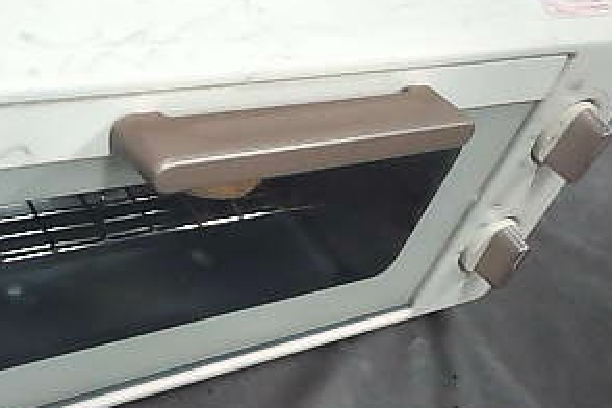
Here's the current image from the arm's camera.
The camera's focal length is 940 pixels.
**Question:** Can you estimate how wide the knob at <579, 138> actually is?
**Answer:** ~3.2 cm.

**Question:** I'd like the distance from the camera to the knob at <579, 138>.
**Answer:** ~43.3 cm.

